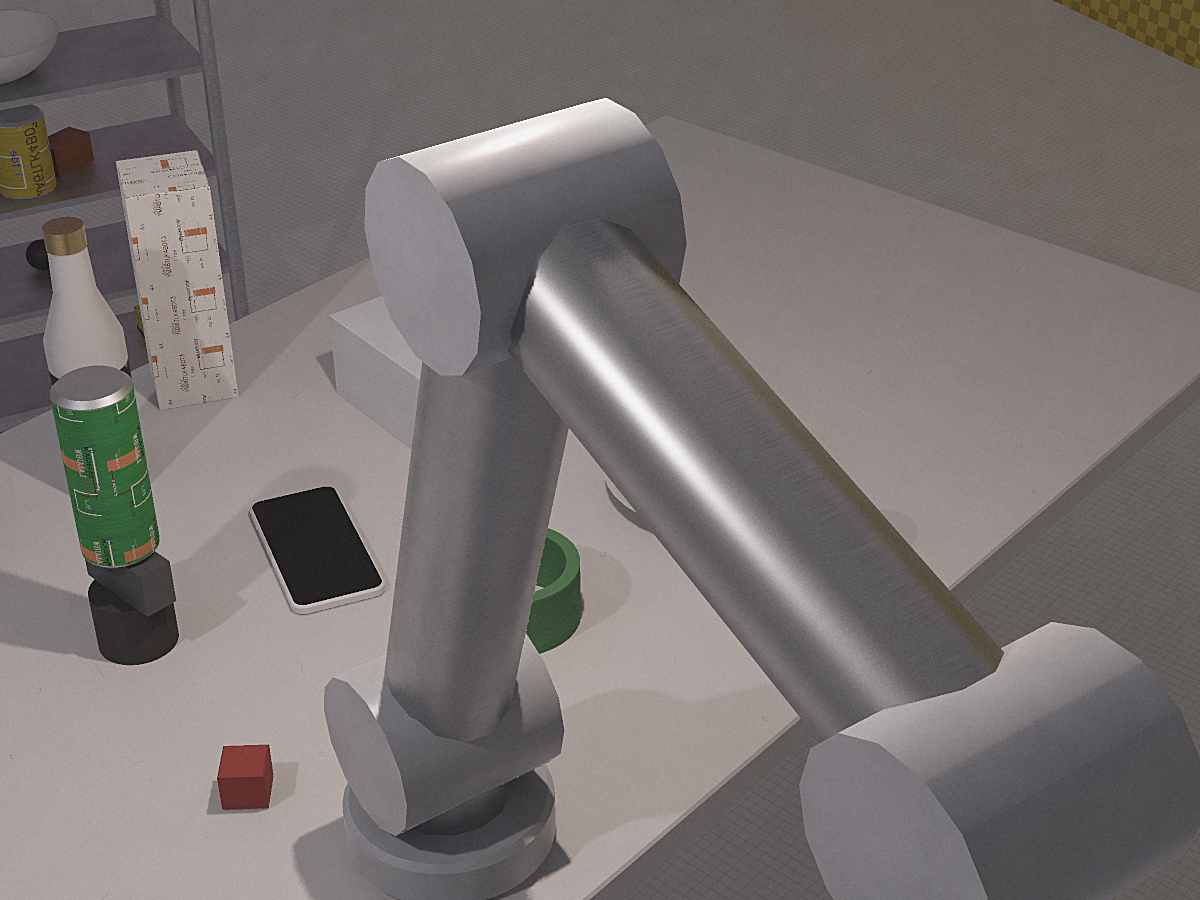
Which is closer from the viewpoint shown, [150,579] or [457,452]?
[457,452]

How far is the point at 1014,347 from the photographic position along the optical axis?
5.460ft

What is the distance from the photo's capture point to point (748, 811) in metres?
2.14

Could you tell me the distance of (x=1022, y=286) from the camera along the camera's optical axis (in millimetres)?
1759

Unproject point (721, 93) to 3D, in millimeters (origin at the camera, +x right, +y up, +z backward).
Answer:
(256, 750, -3917)

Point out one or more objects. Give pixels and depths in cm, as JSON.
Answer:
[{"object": "box", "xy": [178, 278], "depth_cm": 153.0}, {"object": "block", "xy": [245, 777], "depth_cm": 117.1}]

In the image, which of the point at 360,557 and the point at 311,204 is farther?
the point at 311,204

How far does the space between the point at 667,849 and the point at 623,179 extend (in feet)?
1.72

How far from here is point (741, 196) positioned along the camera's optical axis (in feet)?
6.33

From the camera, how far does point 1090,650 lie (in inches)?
26.95

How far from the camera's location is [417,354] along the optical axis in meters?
0.84

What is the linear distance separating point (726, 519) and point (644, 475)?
0.04 m

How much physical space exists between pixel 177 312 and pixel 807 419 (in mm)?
534

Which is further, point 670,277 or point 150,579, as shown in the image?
point 150,579

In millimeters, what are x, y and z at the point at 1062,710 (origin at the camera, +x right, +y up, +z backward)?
(164, -92, -658)

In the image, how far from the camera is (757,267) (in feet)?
5.89

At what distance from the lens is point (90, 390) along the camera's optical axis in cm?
120.3

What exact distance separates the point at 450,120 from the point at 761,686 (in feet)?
8.85
